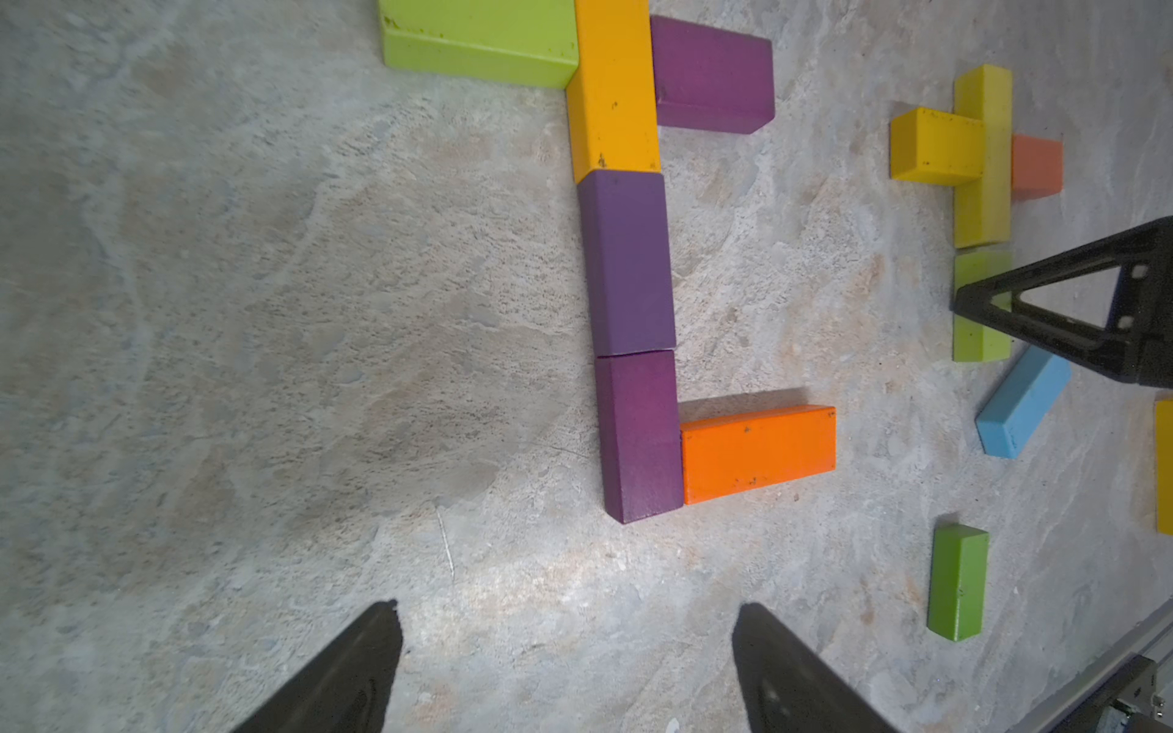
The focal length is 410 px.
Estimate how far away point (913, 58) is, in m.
0.217
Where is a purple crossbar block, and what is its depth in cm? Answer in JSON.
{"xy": [621, 196], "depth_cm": 14.1}
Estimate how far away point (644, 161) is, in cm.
14.3
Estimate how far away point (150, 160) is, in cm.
10.5
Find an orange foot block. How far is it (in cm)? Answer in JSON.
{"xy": [759, 449], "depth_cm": 17.2}
